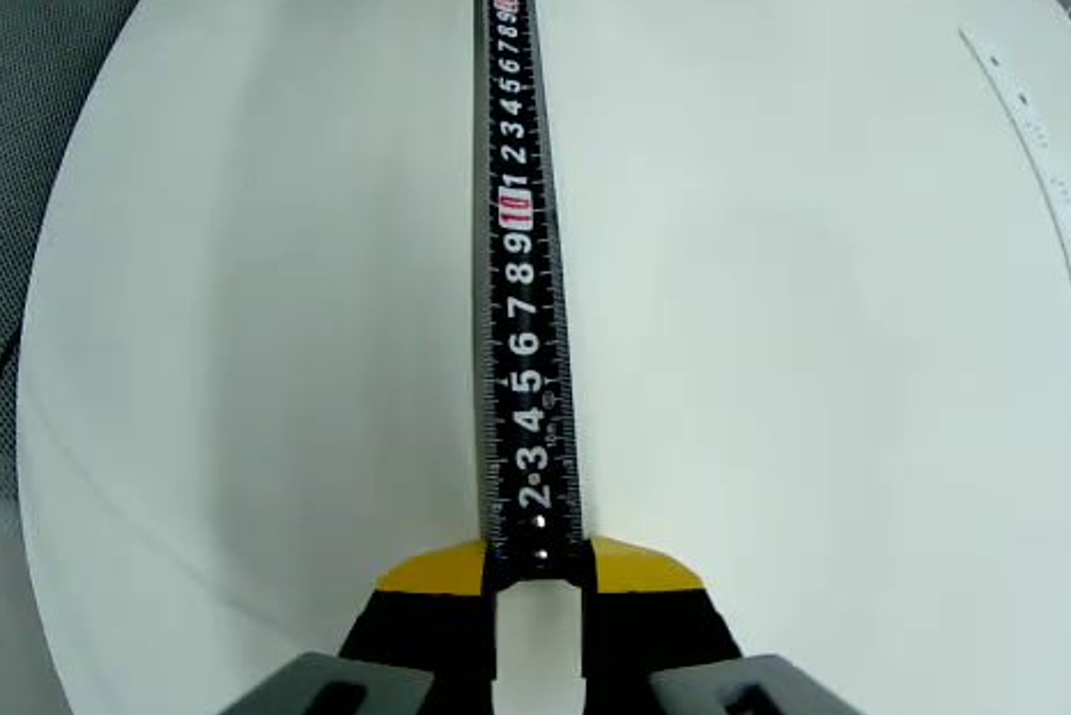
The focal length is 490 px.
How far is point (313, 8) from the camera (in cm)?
17.8
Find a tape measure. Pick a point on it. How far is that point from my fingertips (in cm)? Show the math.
Where the fingertips would meet: pixel (557, 538), depth ≈ 12.5 cm
Tape measure: pixel (527, 419), depth ≈ 12.4 cm
Forward = object depth - fingertip depth = 12.4 - 12.5 = -0.1 cm
Right of the fingertips ≈ -0.8 cm
Down from the fingertips ≈ -3.5 cm
Total distance = √(forward² + right² + down²) = √((-0.1)² + (-0.8)² + (-3.5)²) = 3.6 cm
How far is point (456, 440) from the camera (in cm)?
13.3
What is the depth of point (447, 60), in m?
0.167
